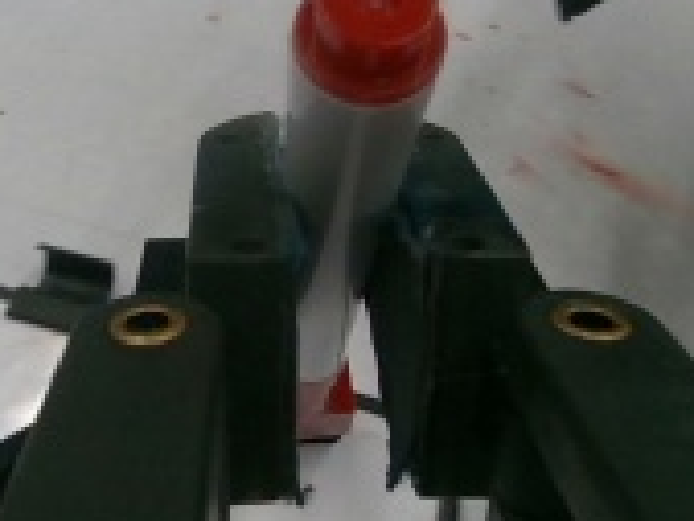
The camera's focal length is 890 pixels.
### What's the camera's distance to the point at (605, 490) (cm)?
6.3

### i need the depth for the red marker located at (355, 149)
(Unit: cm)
8.6

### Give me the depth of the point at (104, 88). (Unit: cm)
23.1

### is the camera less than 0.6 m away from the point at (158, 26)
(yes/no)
yes

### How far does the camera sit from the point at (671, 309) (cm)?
20.2

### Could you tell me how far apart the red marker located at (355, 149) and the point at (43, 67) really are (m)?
0.174

